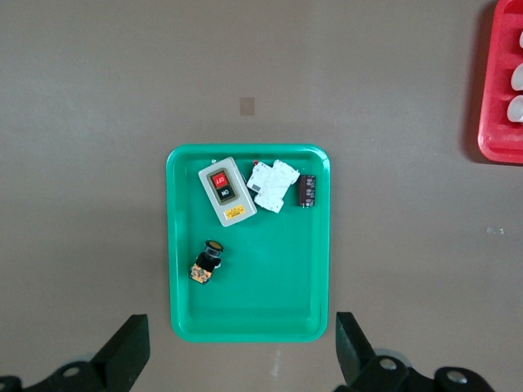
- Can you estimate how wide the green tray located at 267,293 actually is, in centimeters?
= 26.3
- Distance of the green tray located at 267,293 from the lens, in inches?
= 21.8
